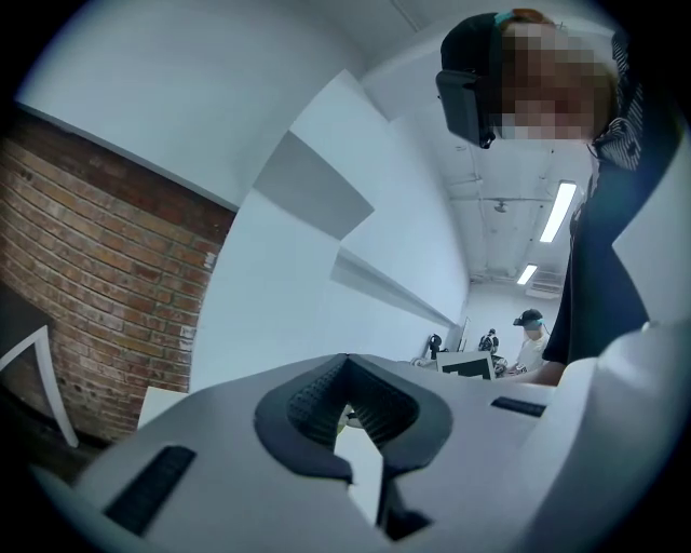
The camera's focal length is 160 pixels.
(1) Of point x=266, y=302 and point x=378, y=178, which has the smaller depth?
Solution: Point x=266, y=302
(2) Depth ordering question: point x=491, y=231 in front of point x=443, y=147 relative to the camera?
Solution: Nope
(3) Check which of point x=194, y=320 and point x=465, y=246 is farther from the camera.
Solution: Point x=465, y=246
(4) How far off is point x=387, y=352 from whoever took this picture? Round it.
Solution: Around 5 ft
